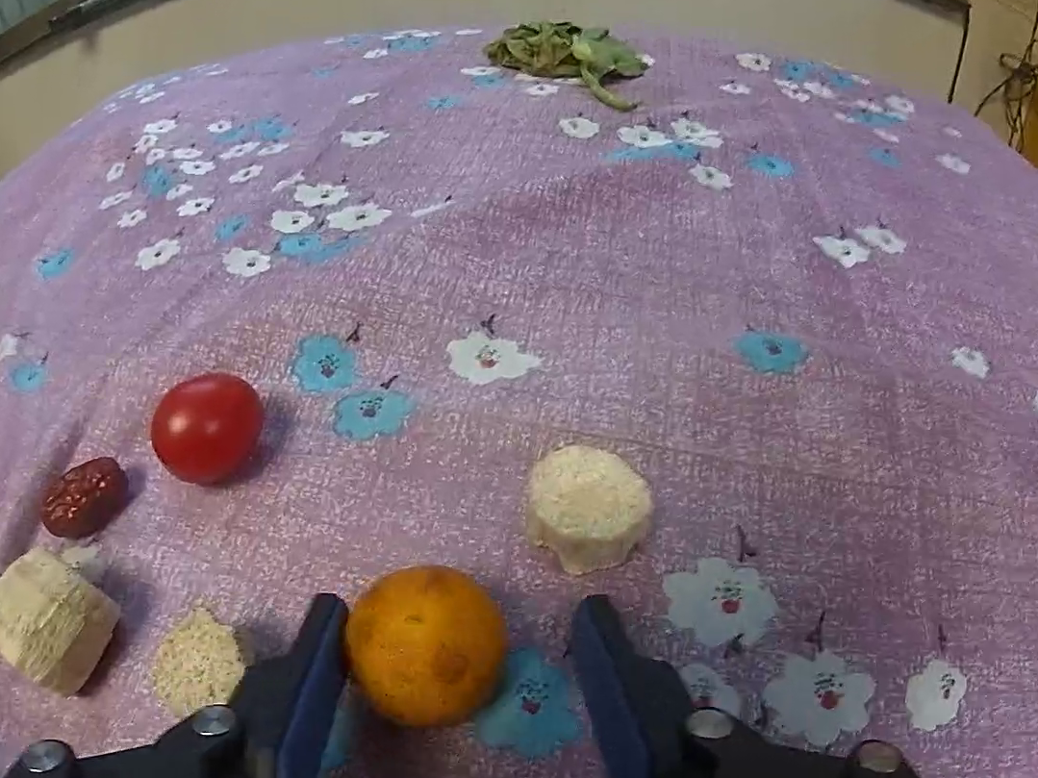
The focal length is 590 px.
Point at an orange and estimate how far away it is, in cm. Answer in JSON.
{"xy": [427, 647], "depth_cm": 10.2}
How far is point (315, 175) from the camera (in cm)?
26.6
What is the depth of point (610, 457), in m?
0.135
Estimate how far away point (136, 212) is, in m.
0.280
